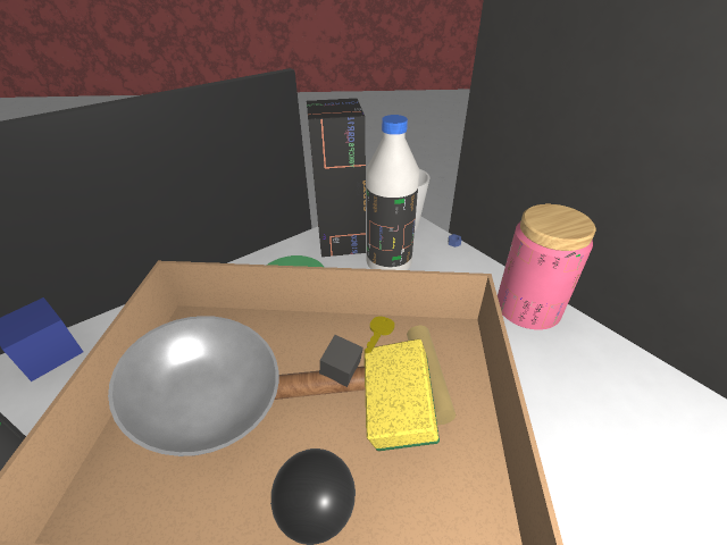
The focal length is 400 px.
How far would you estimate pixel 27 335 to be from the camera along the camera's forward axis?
428mm

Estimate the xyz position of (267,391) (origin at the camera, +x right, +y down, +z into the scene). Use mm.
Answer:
(-91, 113, 384)

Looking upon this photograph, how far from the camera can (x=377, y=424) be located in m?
0.36

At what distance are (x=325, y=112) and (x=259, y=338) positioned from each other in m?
0.29

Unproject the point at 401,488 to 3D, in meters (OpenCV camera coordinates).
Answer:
(0.033, 0.190, 0.356)

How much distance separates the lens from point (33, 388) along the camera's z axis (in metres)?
0.44

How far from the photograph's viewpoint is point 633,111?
564 mm

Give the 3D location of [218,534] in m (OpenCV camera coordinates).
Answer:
(-0.118, 0.214, 0.330)

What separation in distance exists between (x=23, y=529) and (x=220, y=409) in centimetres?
16.3

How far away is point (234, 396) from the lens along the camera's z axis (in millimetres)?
397

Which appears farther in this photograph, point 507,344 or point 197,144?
point 197,144

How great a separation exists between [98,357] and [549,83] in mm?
715

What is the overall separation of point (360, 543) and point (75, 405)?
0.28 m

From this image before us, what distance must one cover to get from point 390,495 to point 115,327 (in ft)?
1.04

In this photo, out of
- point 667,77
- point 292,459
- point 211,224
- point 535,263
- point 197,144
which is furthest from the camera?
point 211,224

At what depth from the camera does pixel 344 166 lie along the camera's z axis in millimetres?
530

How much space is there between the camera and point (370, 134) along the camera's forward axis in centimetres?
278.8

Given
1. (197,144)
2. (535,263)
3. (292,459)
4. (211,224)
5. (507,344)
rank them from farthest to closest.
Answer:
(211,224)
(197,144)
(535,263)
(507,344)
(292,459)

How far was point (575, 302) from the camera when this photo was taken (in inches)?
30.06

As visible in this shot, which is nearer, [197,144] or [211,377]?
[211,377]

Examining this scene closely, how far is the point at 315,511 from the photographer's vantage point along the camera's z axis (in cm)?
28.9

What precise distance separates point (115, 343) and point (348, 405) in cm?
24.8
